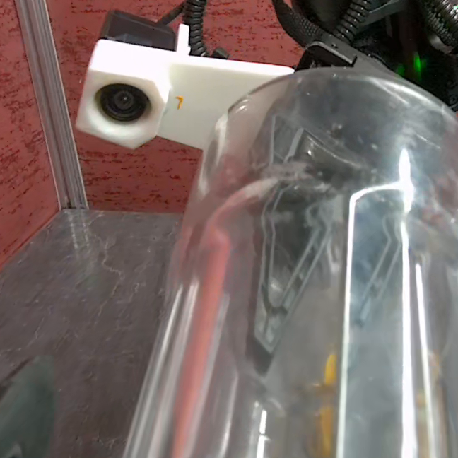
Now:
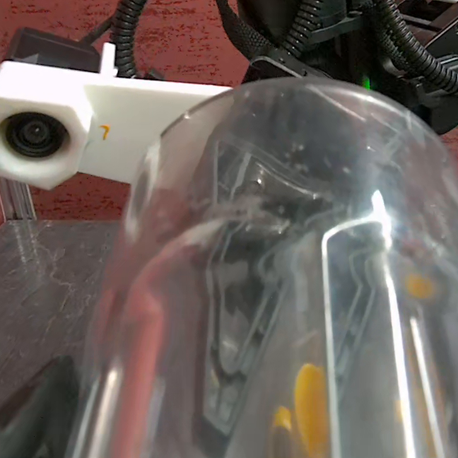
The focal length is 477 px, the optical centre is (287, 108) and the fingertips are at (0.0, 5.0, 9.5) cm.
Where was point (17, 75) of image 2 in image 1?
[109, 51]
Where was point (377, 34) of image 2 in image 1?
[422, 13]
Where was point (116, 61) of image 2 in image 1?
[189, 40]
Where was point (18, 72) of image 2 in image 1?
[110, 49]
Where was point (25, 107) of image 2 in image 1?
[116, 79]
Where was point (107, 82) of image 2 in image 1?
[181, 60]
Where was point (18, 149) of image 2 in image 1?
[109, 114]
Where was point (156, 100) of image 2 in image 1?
[224, 76]
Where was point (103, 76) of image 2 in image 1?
[179, 54]
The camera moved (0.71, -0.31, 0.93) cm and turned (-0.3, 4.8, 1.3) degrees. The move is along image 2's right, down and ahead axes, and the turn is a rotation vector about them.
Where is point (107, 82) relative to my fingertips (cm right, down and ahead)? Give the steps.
Same point in image 1: (181, 60)
Lens distortion: small
With the camera's turn undone = (181, 60) rotated by (0.3, -4.8, -1.3) degrees = (137, 59)
Shift in x = 137 − 107 = 30 px
Pixels from centre = 137 − 287 = -150 px
Depth = (focal length × move right − pixels from centre × move ahead) ÷ shift = (477 × 0.71 − (-150) × 0.93) ÷ 30 = (338.67 − (-139.5)) ÷ 30 = 478.17 ÷ 30 = 15.9 cm
Right of the camera = (x − centre x) × depth ÷ focal length = (107 − 287) × 15.9 ÷ 477 = -6.0 cm
Down from the camera = (y − centre y) × depth ÷ focal length = (82 − 108) × 15.9 ÷ 477 = -0.9 cm
Offset = (right, down, depth) − fingertips = (-6.0, -0.9, 15.9) − (0.0, 5.0, 9.5) = (-6.0, -5.9, 6.4) cm
Is that point where the fingertips would close? no
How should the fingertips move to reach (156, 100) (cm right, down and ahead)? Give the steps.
Same point in image 1: (224, 76)
Lens distortion: small
With the camera's turn undone = (224, 76) rotated by (0.3, -4.8, -1.3) degrees = (182, 75)
Shift in x = 182 − 156 = 26 px
Pixels from centre = 182 − 287 = -105 px
Depth = (focal length × move right − pixels from centre × move ahead) ÷ shift = (477 × 0.71 − (-105) × 0.93) ÷ 26 = (338.67 − (-97.65)) ÷ 26 = 436.32 ÷ 26 = 16.8 cm
Right of the camera = (x − centre x) × depth ÷ focal length = (156 − 287) × 16.8 ÷ 477 = -4.6 cm
Down from the camera = (y − centre y) × depth ÷ focal length = (100 − 108) × 16.8 ÷ 477 = -0.3 cm
Offset = (right, down, depth) − fingertips = (-4.6, -0.3, 16.8) − (0.0, 5.0, 9.5) = (-4.6, -5.3, 7.3) cm
Is that point where the fingertips would close? no
